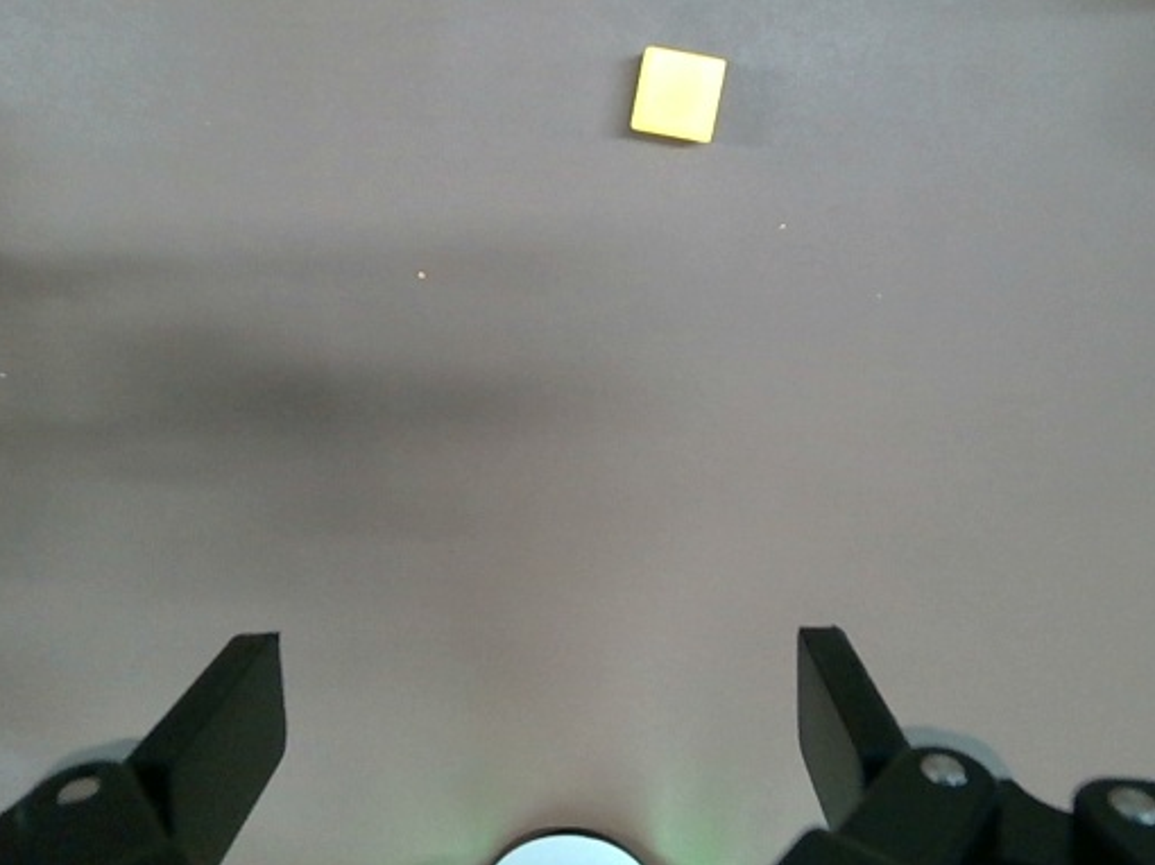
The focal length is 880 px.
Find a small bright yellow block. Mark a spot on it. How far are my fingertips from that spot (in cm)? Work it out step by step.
Where the fingertips would meet: pixel (541, 646), depth ≈ 16.4 cm
Small bright yellow block: pixel (676, 103), depth ≈ 52.3 cm
Ahead = object depth - fingertip depth = 52.3 - 16.4 = 35.9 cm
Right of the fingertips ≈ 5.7 cm
Down from the fingertips ≈ -19.4 cm
Total distance = √(ahead² + right² + down²) = √(35.9² + 5.7² + (-19.4)²) = 41.2 cm
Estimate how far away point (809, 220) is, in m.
0.585
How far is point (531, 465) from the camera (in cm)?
63.0
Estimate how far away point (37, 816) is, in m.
0.100
